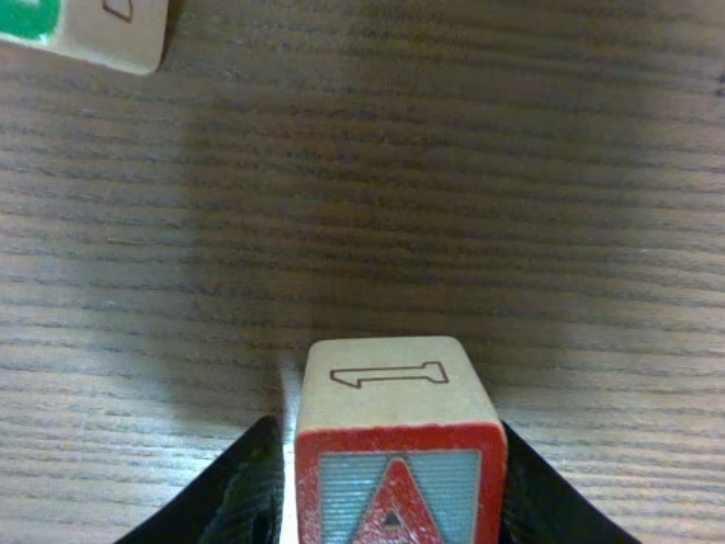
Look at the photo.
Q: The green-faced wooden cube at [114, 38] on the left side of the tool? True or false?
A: true
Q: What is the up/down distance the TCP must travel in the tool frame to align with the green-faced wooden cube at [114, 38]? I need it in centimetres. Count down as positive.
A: -7
